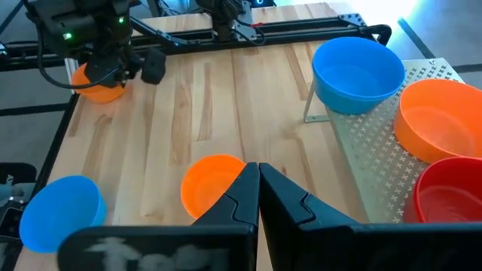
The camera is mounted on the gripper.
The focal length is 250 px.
[request] Looking at the picture, what's the actual width of the blue bowl at column 358, row 70 in cm?
[reply] ~11.3 cm.
[request] I'd like to know which is nearer the camera: the blue bowl at column 358, row 70 or the perforated tray.
[reply] The perforated tray.
[request] Estimate the distance that separates the blue bowl at column 358, row 70 and the red bowl at column 444, row 200. Use cm.
[reply] ~20.6 cm.
